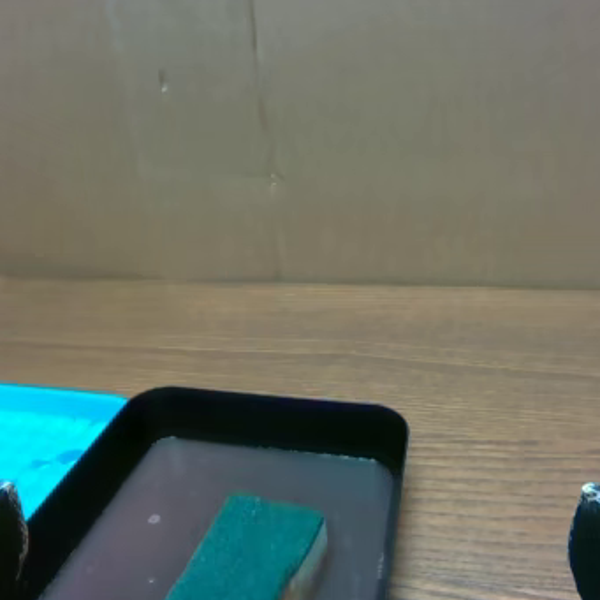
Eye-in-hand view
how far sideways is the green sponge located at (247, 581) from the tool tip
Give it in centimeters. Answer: Left: 2.2 cm
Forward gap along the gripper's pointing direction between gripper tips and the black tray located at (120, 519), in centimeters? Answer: Roughly 18.1 cm
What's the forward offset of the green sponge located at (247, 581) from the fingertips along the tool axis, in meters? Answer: Roughly 0.112 m
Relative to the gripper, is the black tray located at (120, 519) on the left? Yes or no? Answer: Yes
